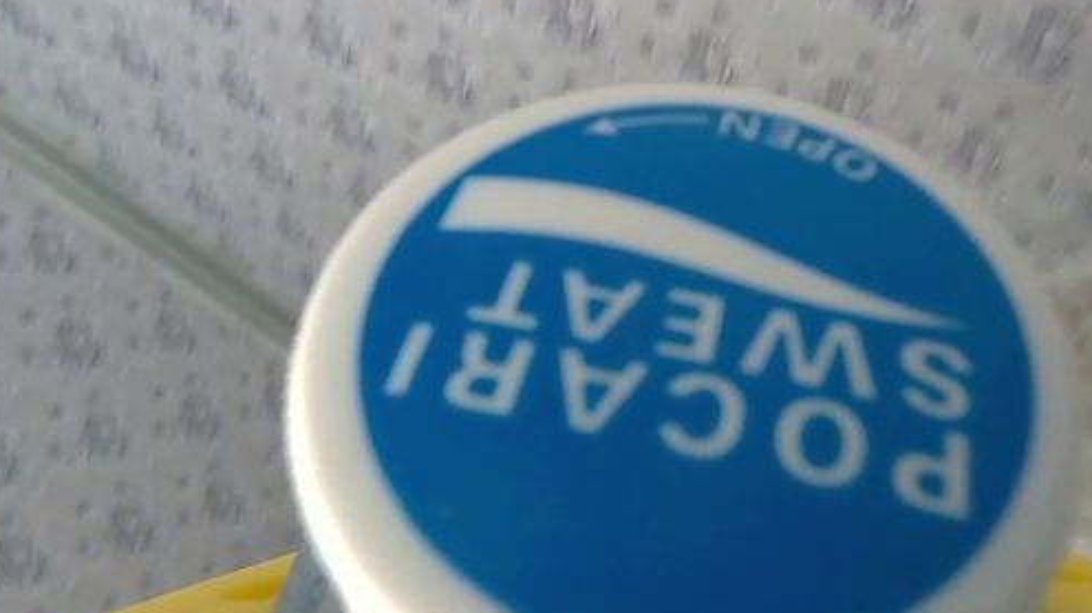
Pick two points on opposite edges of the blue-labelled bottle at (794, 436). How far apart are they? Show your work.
Physical size ~ 5.5 cm
Edges: (287, 436), (1077, 436)
Size in pixels = 1077 - 287 = 790 px
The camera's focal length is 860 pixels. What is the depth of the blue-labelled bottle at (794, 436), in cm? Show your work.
Depth = focal length * physical size / size in pixels = 860 * 5.5 / 790 = 6.0 cm
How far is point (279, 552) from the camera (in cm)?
87.8
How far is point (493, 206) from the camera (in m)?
0.068
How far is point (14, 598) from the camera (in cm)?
69.8
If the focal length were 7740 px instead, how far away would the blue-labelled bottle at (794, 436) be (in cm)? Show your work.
Depth = focal length * physical size / size in pixels = 7740 * 5.5 / 790 = 53.9 cm
